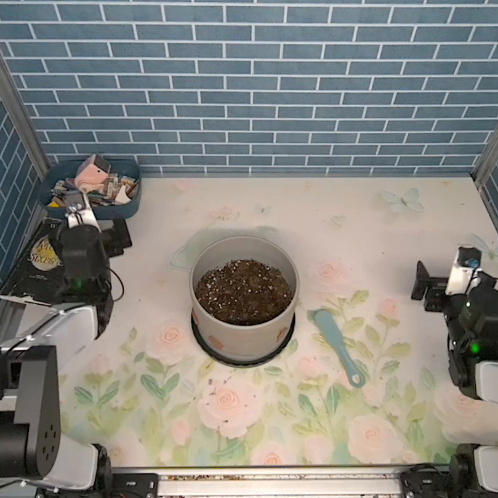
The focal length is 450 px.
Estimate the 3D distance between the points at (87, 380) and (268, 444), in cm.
36.4
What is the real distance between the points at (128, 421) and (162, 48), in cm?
75.8
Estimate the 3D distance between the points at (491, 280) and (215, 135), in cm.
70.4
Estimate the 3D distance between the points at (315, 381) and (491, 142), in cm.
78.5
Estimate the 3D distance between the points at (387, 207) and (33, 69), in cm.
90.8
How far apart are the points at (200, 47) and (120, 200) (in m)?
0.41
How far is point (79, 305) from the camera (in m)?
0.63
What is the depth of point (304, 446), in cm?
80.9
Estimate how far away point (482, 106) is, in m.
1.10
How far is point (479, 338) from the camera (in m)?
0.70
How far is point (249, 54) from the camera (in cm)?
99.8
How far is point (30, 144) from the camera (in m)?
1.16
